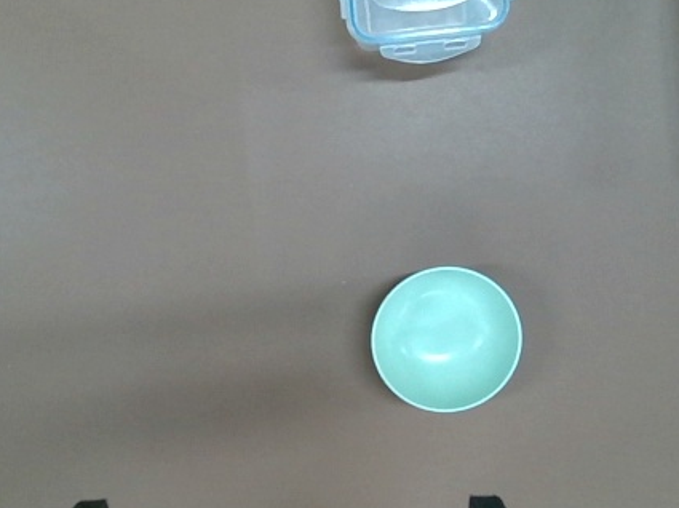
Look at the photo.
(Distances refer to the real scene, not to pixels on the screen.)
Question: how far between the point at [507, 182] and the point at [556, 326]
Answer: 14.9 cm

Question: How far away from the viewer does the point at [344, 206] sit?
Answer: 59.8 cm

Question: Taking 200 cm as the threshold, is the point at [50, 492] beyond it from the camera? Reply YES or NO.
Answer: NO

Question: What's the spatial distance between the point at [50, 492] and the point at [441, 226]?
Answer: 49.4 cm

